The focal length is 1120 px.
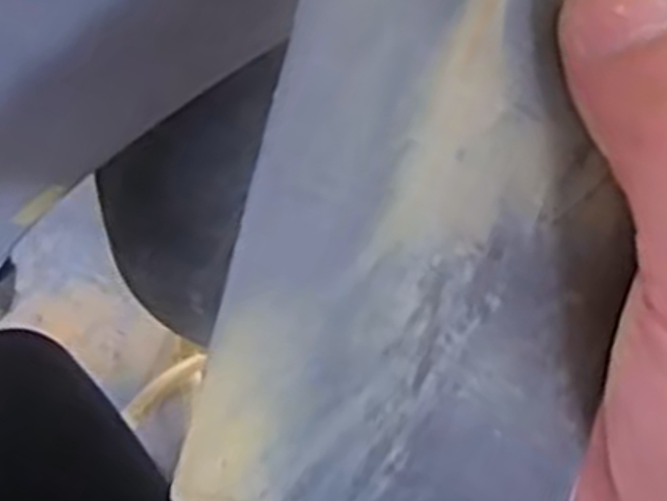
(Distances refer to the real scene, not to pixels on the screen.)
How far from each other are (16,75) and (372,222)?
0.373ft

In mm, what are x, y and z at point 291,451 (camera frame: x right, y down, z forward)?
(-8, 38, 210)

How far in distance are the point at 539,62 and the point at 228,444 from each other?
0.091 m

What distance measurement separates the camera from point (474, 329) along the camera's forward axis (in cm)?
21.2

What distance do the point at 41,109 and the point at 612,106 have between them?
154 millimetres

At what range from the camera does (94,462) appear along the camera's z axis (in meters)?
0.550

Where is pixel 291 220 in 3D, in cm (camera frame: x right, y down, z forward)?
(-0.8, -0.5, 20.6)

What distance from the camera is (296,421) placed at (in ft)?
0.686

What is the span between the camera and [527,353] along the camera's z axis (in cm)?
21.4

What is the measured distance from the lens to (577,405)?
216mm

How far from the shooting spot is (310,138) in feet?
0.673

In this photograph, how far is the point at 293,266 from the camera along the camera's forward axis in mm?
207

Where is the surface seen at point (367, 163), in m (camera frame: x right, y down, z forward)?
(0.006, -0.016, 0.207)

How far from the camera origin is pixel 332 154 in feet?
0.675

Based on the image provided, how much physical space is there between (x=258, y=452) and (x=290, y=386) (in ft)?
0.046

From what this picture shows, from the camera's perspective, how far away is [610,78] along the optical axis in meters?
0.200

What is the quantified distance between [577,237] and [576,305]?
0.013 m

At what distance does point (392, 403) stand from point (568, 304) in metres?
0.038
